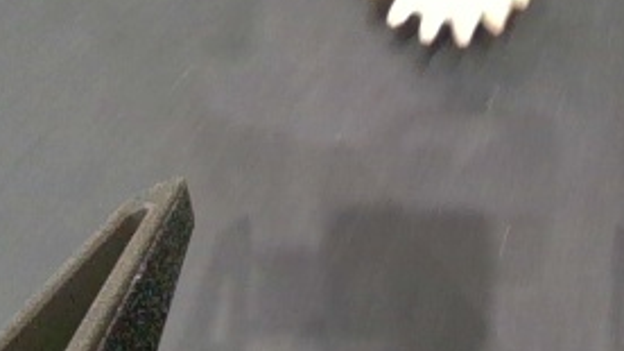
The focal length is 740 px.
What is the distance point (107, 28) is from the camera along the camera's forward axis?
0.195 metres

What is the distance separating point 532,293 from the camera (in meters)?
0.185

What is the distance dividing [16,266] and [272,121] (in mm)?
73

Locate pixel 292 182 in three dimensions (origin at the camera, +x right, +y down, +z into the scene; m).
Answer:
(-0.004, 0.002, 0.190)

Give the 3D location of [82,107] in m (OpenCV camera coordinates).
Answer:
(-0.056, -0.016, 0.194)

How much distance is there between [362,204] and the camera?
7.42 inches

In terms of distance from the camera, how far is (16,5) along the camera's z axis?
0.644 feet

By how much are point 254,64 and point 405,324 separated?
7.7 centimetres

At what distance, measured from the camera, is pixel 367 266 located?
0.614ft

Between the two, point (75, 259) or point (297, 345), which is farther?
point (297, 345)

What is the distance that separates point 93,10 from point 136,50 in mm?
15

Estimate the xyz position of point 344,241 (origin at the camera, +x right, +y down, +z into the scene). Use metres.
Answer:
(0.009, 0.017, 0.188)

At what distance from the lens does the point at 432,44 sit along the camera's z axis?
0.191 m

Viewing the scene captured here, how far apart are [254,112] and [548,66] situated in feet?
0.254

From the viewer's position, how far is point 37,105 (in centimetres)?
19.4

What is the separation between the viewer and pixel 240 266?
189 mm

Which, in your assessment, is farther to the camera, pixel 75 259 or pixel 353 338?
pixel 353 338

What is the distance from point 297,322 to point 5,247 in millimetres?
74

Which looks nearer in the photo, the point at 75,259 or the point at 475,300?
the point at 75,259

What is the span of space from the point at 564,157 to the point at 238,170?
0.277 ft

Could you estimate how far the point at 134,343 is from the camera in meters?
0.101
